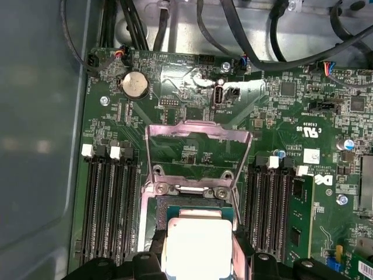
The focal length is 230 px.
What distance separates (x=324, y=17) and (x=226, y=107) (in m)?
0.127

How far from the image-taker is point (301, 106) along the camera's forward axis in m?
0.188

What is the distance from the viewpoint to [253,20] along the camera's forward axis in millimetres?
205

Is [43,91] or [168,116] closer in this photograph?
[43,91]

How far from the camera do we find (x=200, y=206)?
158 millimetres

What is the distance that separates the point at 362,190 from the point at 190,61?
173 mm

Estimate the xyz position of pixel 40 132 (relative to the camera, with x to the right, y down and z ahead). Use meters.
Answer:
(-0.087, -0.006, 0.137)

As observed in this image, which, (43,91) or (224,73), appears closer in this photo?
(43,91)

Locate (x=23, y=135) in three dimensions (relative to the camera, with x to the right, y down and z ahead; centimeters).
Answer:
(-8.7, -0.4, 12.2)

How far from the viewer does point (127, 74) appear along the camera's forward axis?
0.596 ft

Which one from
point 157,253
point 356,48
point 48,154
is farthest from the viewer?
point 356,48

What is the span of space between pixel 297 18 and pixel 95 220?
0.800 feet

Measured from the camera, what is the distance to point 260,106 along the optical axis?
187mm

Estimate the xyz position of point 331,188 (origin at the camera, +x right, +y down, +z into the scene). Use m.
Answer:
(0.118, 0.037, 0.185)

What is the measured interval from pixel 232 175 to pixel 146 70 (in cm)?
11.0

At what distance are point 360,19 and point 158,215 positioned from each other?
0.244 metres

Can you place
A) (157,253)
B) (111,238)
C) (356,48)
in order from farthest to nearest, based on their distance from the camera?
1. (356,48)
2. (111,238)
3. (157,253)

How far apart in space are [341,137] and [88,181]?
205 millimetres

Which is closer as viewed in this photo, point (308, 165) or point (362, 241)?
point (362, 241)

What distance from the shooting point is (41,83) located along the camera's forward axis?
134 millimetres

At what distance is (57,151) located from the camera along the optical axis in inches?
6.17

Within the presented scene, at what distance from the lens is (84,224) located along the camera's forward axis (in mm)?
177

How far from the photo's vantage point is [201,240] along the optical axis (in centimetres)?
15.0
